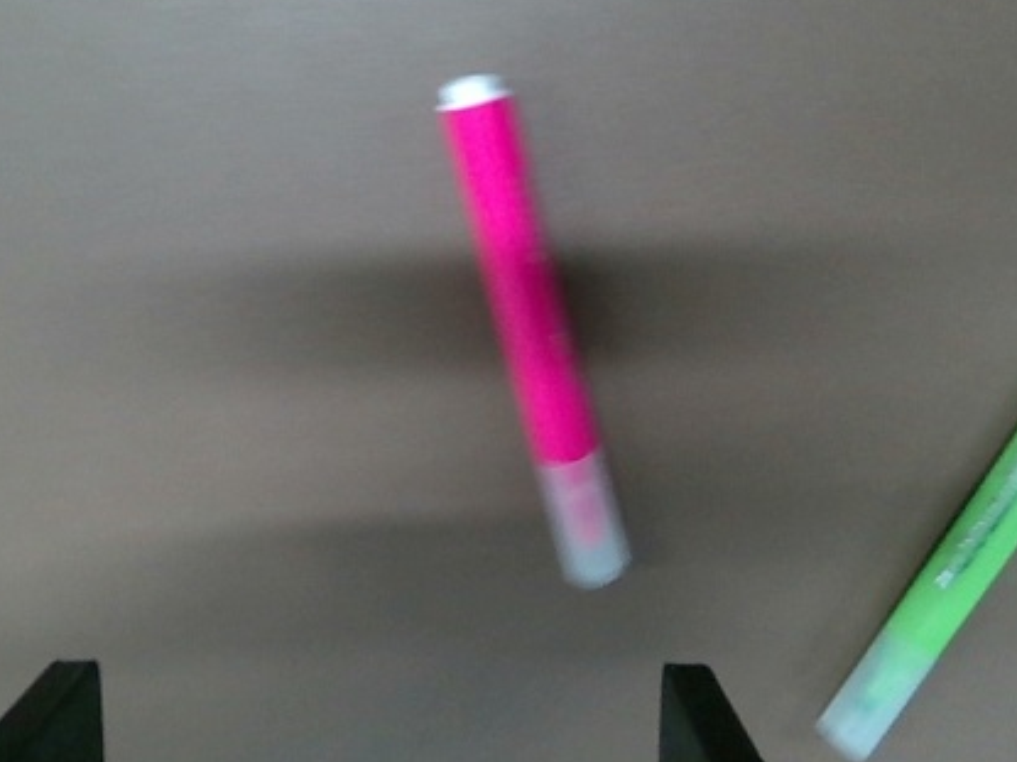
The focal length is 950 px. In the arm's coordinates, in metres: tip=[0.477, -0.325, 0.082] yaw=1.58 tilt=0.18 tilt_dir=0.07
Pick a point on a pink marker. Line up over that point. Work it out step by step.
Pink marker: at (476, 106)
Going straight down, the gripper lands at: (400, 478)
Offset right in the picture ≈ 0.021 m
Offset up in the picture ≈ 0.095 m
Picture right, in the arm's axes = (cos(yaw), sin(yaw)) = (cos(1.58), sin(1.58)) = (-0.009, 1.000)
Picture up, in the arm's axes = (-sin(yaw), cos(yaw)) = (-1.000, -0.009)
Move = offset right × picture right + offset up × picture up = 0.021 × (-0.009, 1.000) + 0.095 × (-1.000, -0.009) = (-0.095, 0.020) m
Goal = tip + move = (0.477, -0.325) + (-0.095, 0.020) = (0.382, -0.305) m
Distance to move = √((-0.095)² + 0.020²) = 0.097 m
Lined up to begin with (within 0.02 m)? 0.097 ≥ 0.02, so no
